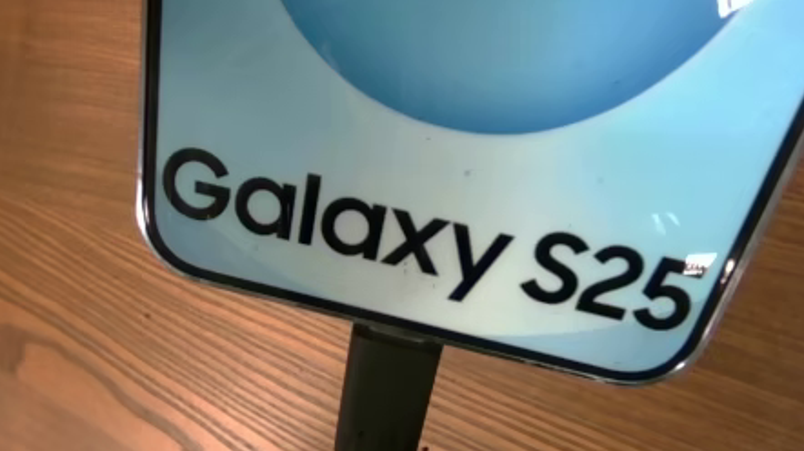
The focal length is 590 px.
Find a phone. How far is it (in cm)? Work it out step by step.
Location: (473, 140)
Endpoints: (140, 168), (790, 168)
Size in the image = 790 − 140 = 650 px
Actual size ≈ 6.4 cm
Depth = focal length × actual size ÷ size in the image = 590 × 6.4 ÷ 650 = 5.8 cm
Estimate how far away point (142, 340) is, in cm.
43.6
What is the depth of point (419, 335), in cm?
6.5
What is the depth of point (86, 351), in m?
0.464
